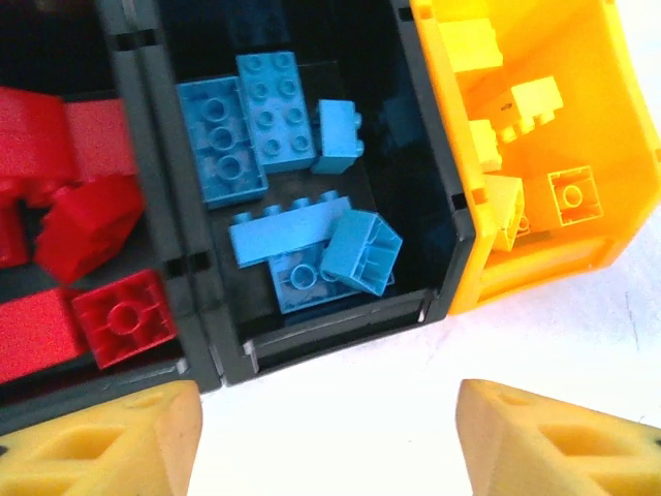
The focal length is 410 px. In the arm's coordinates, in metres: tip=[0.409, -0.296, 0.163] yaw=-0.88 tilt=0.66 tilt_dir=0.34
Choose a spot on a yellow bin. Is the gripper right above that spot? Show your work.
Yellow bin: at (620, 134)
Spot straight below the gripper: (271, 357)
Offset right in the image: about 0.181 m
Offset up in the image: about 0.114 m
Image right, in the arm's axes = (cos(yaw), sin(yaw)) = (cos(-0.88), sin(-0.88)) = (0.637, -0.771)
Image up, in the arm's axes = (-sin(yaw), cos(yaw)) = (0.771, 0.637)
Move = offset right * image right + offset up * image up = 0.181 * (0.637, -0.771) + 0.114 * (0.771, 0.637) = (0.203, -0.067) m
Target = tip + move = (0.409, -0.296) + (0.203, -0.067) = (0.612, -0.363) m
Length of the move = sqrt(0.203^2 + (-0.067)^2) = 0.214 m
Lined up (within 0.02 m)? 0.214 >= 0.02, so no
